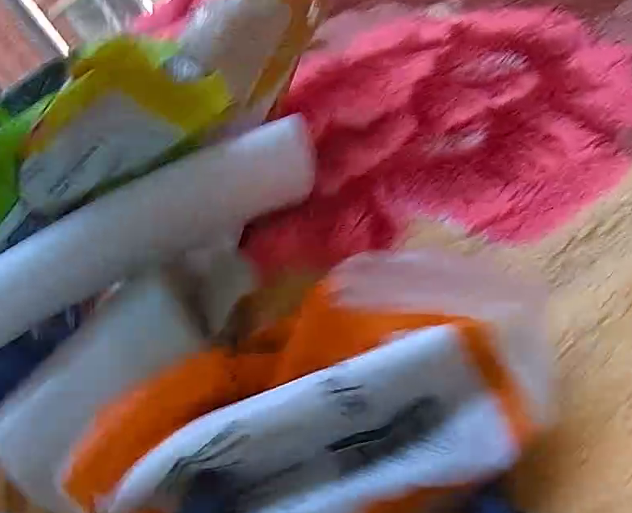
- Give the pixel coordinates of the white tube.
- column 131, row 234
